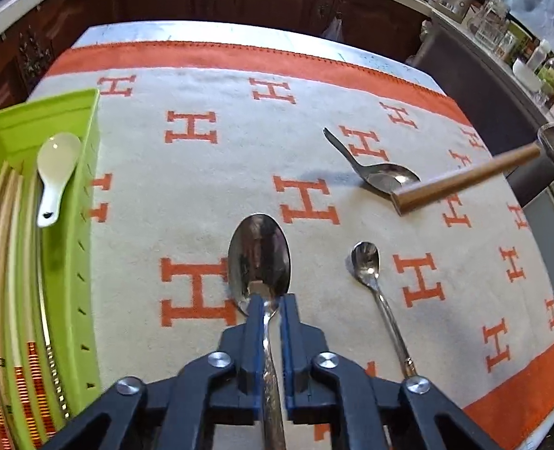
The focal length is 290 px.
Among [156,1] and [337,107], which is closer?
[337,107]

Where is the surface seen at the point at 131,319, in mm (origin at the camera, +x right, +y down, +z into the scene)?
(-86, 57, 152)

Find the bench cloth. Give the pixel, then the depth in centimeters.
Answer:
(221, 174), 22.3 centimeters

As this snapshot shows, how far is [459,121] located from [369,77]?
0.18 m

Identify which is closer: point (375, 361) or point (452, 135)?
point (375, 361)

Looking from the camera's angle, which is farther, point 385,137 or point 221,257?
point 385,137

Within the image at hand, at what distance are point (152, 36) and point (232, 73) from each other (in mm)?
163

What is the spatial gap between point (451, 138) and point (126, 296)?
1.453 ft

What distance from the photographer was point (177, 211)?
197mm

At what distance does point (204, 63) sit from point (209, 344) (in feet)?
1.00

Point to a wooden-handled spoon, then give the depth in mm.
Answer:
(465, 181), 100 mm

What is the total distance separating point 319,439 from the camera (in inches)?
5.52

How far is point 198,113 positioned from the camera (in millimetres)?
253

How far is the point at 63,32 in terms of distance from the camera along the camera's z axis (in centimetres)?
41.9

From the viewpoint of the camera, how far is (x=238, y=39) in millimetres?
363

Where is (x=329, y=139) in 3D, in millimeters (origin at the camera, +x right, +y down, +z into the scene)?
(48, -78, 253)

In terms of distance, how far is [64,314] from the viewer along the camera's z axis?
0.14 metres

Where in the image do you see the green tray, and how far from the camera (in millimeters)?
(90, 127), 163 millimeters

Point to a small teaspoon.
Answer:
[365,264]

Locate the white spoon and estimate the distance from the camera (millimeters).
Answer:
(52, 172), 169 millimeters

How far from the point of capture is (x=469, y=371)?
18.4 centimetres

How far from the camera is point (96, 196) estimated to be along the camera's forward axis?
0.609ft

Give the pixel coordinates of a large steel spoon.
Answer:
(260, 260)
